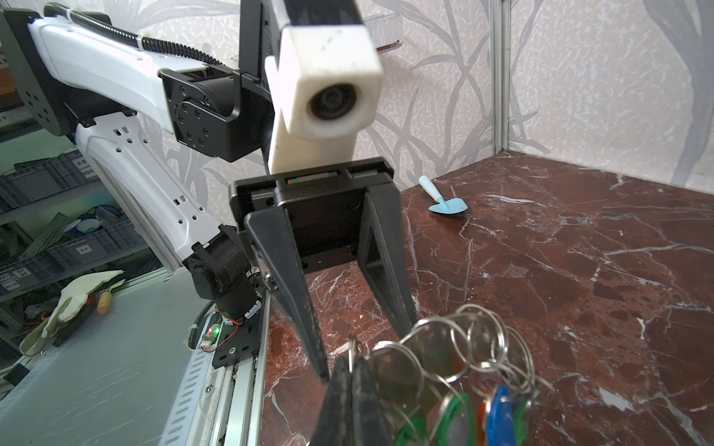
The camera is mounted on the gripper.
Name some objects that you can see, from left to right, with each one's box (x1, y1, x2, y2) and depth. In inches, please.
1. gray plastic bin: [47, 220, 143, 269]; 66.7 in
2. light blue scoop: [419, 175, 467, 214]; 21.4 in

